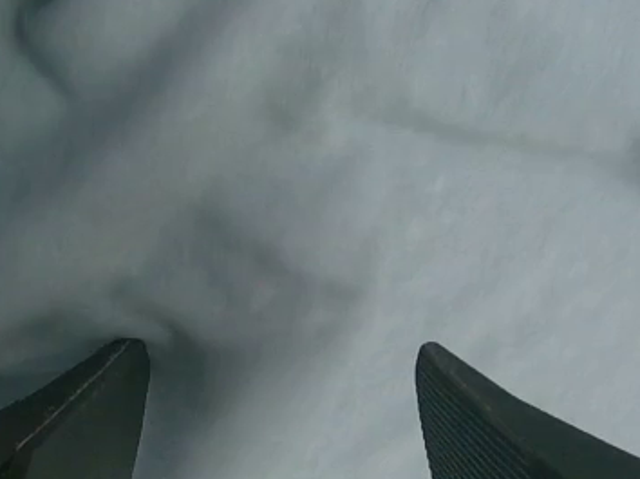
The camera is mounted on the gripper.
finger-to-cloth at (x=297, y=107) gap: 0.052 meters.
